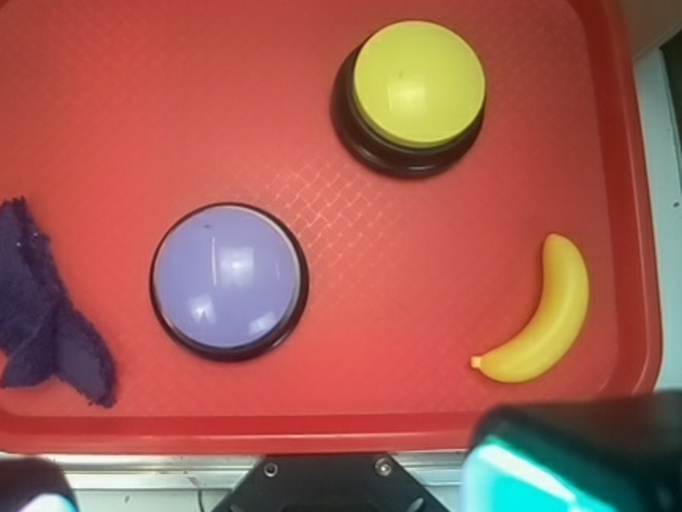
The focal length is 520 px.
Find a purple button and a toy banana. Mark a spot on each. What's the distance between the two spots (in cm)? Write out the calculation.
Purple button: pixel (227, 274), depth: about 26.1 cm
Toy banana: pixel (541, 314), depth: about 28.8 cm
Gap across the image: about 17.4 cm
Depth gap = 28.8 - 26.1 = 2.7 cm
Total distance = sqrt(gap across the image^2 + depth gap^2) = sqrt(17.4^2 + 2.7^2) = 17.6 cm
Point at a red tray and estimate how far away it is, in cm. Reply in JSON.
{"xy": [118, 59], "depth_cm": 30.6}
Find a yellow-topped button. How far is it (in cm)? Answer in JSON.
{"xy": [416, 85], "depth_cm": 26.8}
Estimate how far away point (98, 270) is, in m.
0.295
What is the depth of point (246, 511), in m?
0.265
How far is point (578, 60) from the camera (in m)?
0.307
